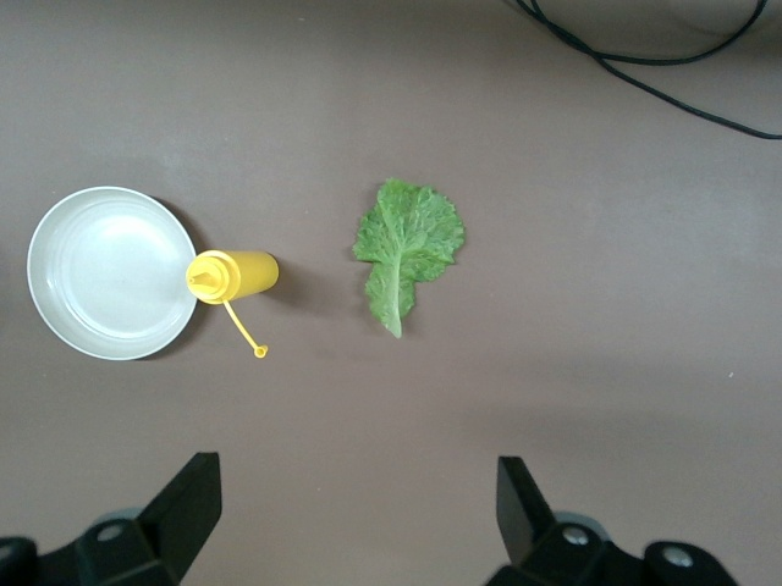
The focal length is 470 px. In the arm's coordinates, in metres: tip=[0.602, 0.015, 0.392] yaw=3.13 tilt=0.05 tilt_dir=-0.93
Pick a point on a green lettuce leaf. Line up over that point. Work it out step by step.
Green lettuce leaf: pixel (411, 235)
Where the gripper would land: (392, 324)
Gap right in the image ≈ 0.022 m
Gap up in the image ≈ 0.099 m
Image right, in the arm's axes = (cos(yaw), sin(yaw)) = (cos(3.13), sin(3.13)) = (-1.000, 0.012)
Image up, in the arm's axes = (-sin(yaw), cos(yaw)) = (-0.012, -1.000)
Move = gap right × image right + gap up × image up = 0.022 × (-1.000, 0.012) + 0.099 × (-0.012, -1.000) = (-0.023, -0.099) m
New position = tip + move = (0.602, 0.015) + (-0.023, -0.099) = (0.579, -0.084) m
Length of the move = √((-0.023)² + (-0.099)²) = 0.102 m
Already lined up (within 0.02 m)? 0.102 ≥ 0.02, so no
